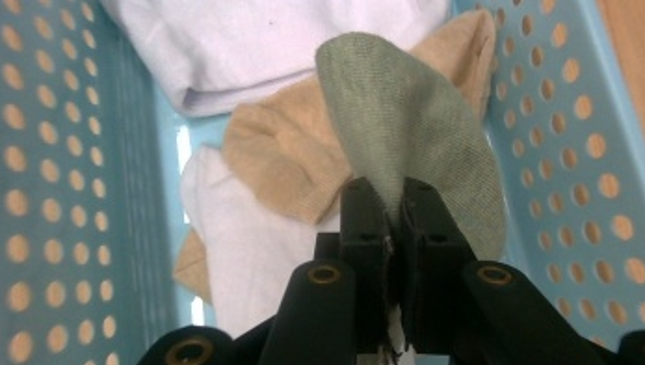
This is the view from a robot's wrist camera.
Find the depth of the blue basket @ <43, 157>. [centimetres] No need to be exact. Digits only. 15
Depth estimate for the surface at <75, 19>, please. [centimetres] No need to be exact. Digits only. 19
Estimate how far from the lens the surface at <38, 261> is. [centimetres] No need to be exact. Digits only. 14
